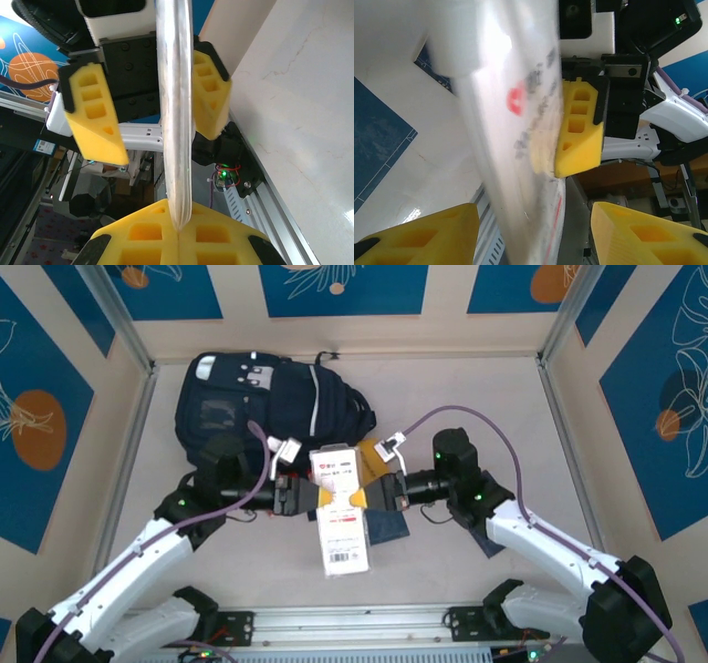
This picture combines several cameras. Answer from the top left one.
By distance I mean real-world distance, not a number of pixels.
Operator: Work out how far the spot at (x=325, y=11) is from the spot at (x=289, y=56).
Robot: Straight line: 89 mm.
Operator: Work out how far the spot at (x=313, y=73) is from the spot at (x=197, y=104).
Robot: Straight line: 321 mm.
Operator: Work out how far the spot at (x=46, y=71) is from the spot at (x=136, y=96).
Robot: Straight line: 625 mm.
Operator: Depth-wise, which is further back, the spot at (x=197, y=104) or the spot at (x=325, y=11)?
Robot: The spot at (x=325, y=11), it's more distant.
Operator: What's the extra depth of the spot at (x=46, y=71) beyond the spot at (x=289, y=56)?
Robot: Depth difference is 226 mm.
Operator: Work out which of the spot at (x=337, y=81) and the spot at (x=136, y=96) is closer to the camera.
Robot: The spot at (x=136, y=96).
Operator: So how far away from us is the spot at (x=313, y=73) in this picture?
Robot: It's 364 mm away.
